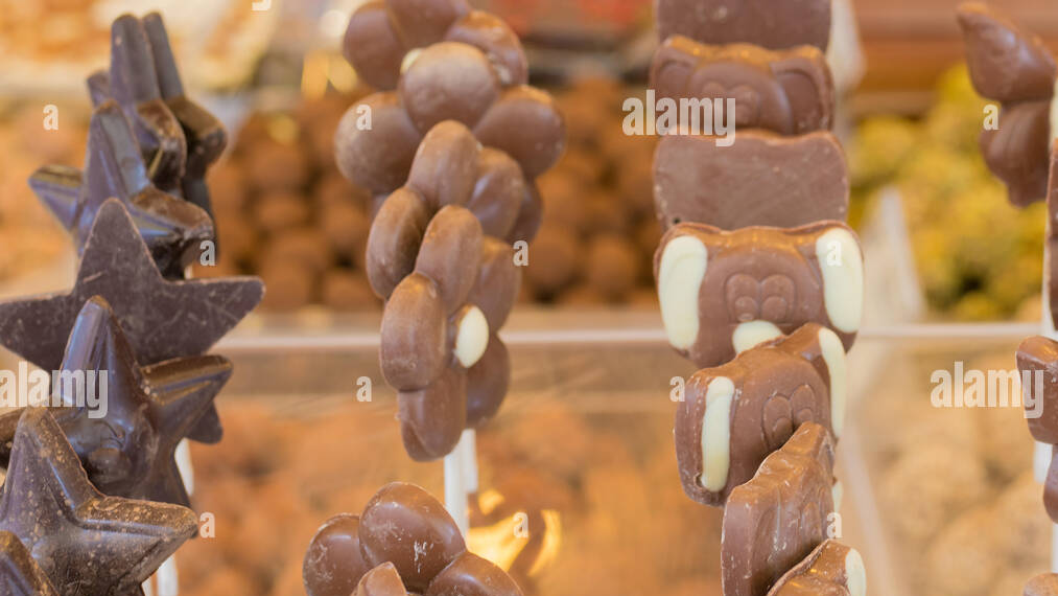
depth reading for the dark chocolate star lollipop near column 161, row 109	511 millimetres
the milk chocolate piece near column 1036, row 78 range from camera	502 millimetres
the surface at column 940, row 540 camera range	647 millimetres
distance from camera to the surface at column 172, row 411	472 millimetres
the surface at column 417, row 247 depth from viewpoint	487 millimetres
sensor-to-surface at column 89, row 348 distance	445 millimetres
